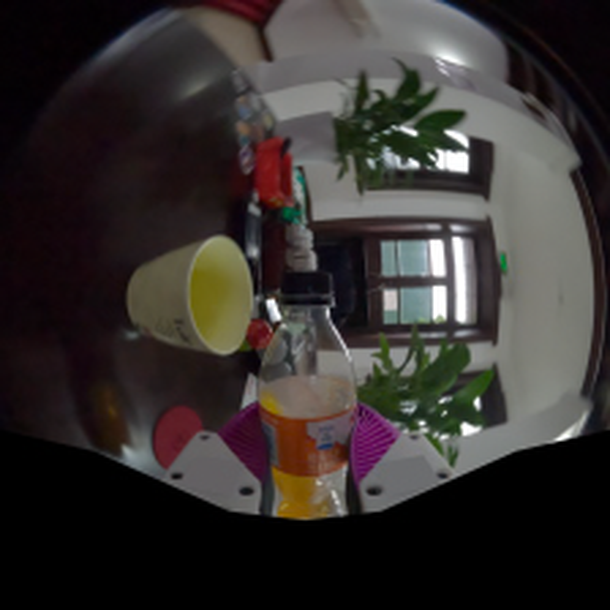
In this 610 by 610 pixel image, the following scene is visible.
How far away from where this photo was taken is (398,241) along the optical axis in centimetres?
335.0

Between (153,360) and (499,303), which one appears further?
(499,303)

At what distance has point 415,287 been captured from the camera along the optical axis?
3.328 m

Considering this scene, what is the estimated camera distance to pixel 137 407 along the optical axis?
0.168 metres

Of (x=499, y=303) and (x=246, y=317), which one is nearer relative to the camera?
(x=246, y=317)

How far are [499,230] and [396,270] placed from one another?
1.899m

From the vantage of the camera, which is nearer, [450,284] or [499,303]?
[499,303]

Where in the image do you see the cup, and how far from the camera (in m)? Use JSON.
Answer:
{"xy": [197, 292], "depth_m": 0.219}

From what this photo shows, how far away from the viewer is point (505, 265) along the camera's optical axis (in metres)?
2.550

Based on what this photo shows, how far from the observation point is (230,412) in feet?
1.093

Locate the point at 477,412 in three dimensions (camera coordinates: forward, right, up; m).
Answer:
(0.391, 0.393, -0.250)

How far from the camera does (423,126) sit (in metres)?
0.426

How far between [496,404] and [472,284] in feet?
6.269

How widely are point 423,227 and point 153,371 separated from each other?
3.587 m

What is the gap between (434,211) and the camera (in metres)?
2.842

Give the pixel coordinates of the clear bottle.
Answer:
[309, 409]

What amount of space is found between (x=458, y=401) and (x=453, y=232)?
3.470m

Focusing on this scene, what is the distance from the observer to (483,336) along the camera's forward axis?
2739mm

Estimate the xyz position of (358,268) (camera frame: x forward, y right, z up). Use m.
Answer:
(1.070, 0.237, 0.163)
